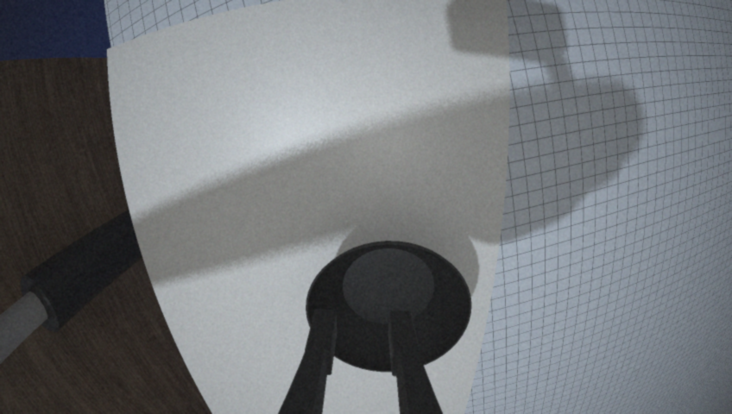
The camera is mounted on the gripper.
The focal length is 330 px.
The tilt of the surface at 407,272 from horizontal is 0°.
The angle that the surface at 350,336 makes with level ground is 58°.
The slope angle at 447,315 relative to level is 58°.
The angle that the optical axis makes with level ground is 70°.
